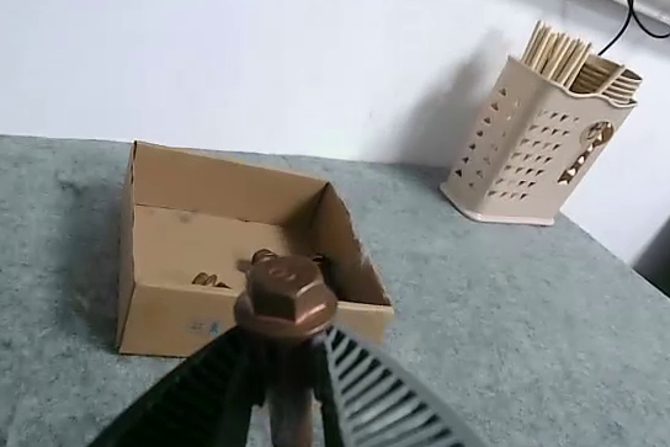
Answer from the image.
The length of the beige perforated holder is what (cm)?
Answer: 20.2
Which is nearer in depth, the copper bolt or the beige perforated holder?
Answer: copper bolt
